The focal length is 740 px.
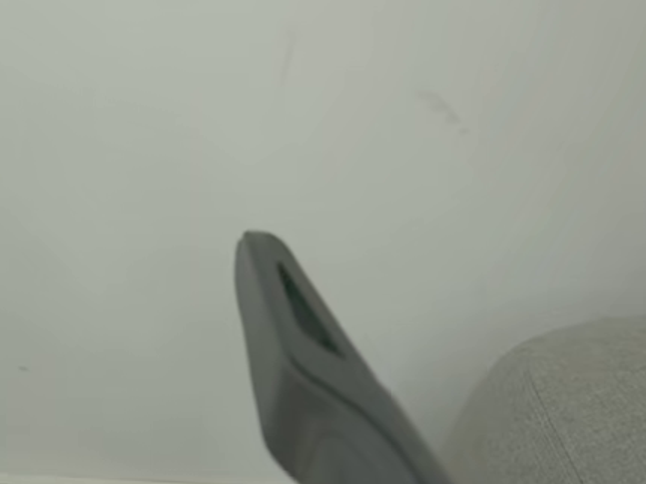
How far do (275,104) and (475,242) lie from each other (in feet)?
0.61

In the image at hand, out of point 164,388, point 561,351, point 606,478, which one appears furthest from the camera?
point 164,388

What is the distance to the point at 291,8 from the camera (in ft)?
1.71

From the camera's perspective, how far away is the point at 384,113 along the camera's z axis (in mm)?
561

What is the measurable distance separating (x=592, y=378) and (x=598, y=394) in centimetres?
1.3

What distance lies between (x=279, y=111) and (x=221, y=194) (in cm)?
7.9

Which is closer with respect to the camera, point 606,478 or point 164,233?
point 606,478

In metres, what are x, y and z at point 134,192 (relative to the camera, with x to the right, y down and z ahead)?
(-0.149, -0.039, 0.571)

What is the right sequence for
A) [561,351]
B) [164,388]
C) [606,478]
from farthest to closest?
[164,388]
[561,351]
[606,478]

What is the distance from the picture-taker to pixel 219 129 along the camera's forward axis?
555 millimetres

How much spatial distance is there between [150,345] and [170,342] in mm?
18

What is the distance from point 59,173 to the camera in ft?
1.83

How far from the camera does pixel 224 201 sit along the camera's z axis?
581 millimetres

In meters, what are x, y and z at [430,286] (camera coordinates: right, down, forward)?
(0.079, 0.035, 0.626)

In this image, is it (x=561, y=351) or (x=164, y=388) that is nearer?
(x=561, y=351)

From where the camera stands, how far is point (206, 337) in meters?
0.64

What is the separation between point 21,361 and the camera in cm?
63.4

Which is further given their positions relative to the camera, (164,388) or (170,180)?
(164,388)

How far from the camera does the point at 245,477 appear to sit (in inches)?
27.70

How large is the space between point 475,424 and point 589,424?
0.09 meters

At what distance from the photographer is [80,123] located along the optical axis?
54.3 cm

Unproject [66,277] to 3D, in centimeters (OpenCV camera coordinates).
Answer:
(-21.7, 3.3, 59.9)

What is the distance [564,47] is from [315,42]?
0.539ft
